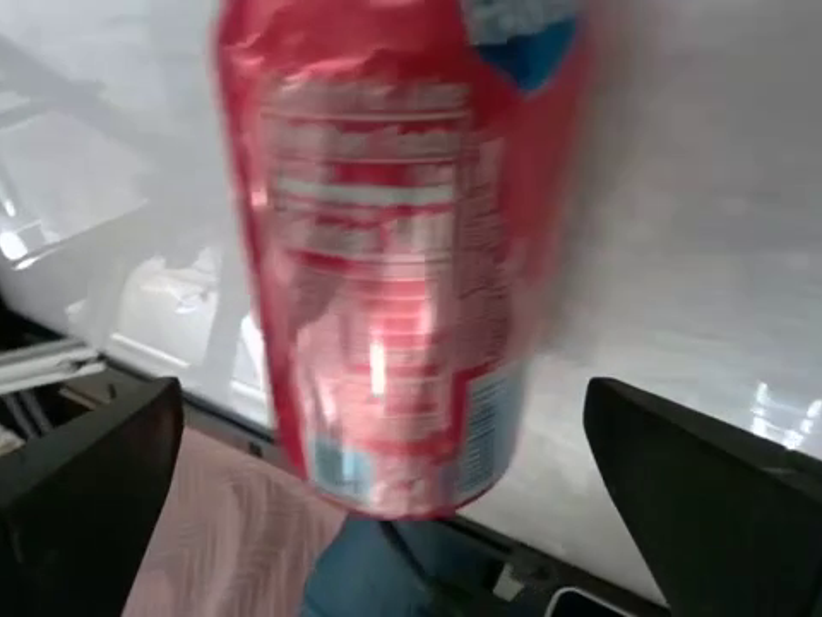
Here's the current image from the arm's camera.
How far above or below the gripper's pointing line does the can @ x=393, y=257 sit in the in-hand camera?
Up: 1.3in.
